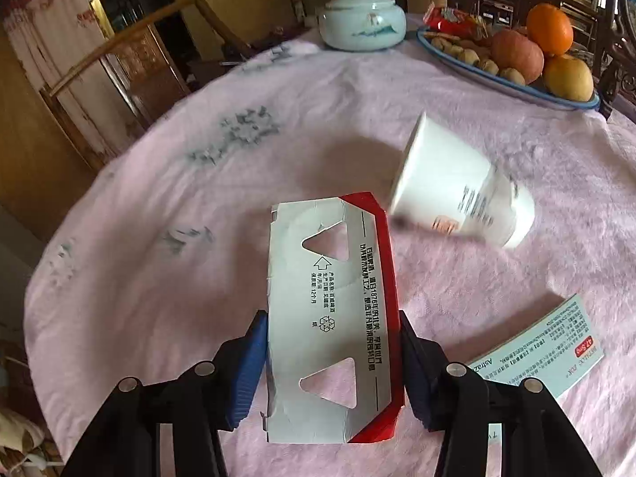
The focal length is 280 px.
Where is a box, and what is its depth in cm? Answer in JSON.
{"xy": [332, 309], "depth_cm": 11.4}
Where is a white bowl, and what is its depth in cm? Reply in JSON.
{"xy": [361, 21], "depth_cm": 28.7}
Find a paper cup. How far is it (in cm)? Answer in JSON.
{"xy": [448, 188], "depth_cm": 11.8}
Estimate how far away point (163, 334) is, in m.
0.154
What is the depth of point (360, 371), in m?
0.099
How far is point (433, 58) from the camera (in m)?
0.299
